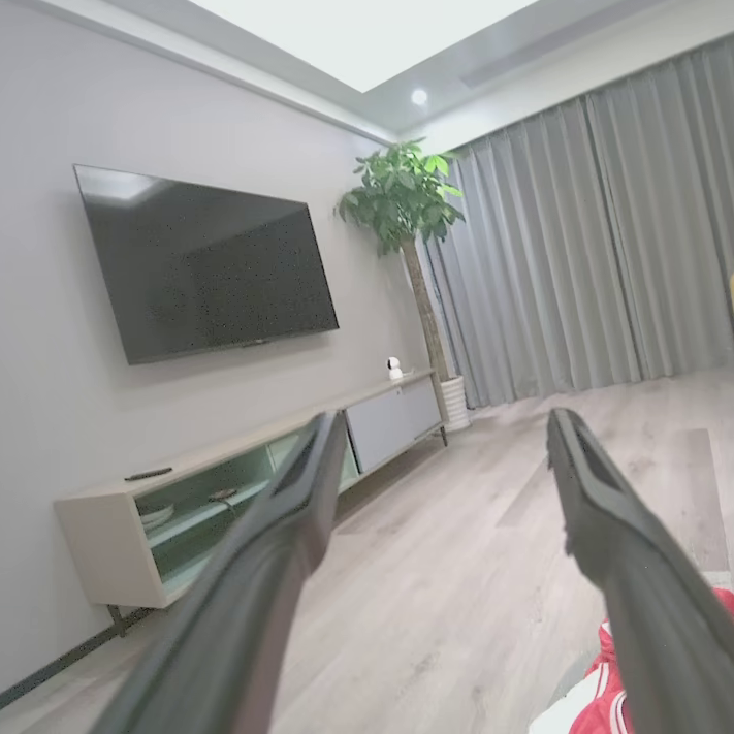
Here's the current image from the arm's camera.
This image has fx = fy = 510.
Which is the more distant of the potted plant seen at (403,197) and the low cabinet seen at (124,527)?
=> The potted plant.
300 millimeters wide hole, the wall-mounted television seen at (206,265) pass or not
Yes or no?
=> No.
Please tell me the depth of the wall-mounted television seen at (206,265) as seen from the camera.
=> 83.7 inches.
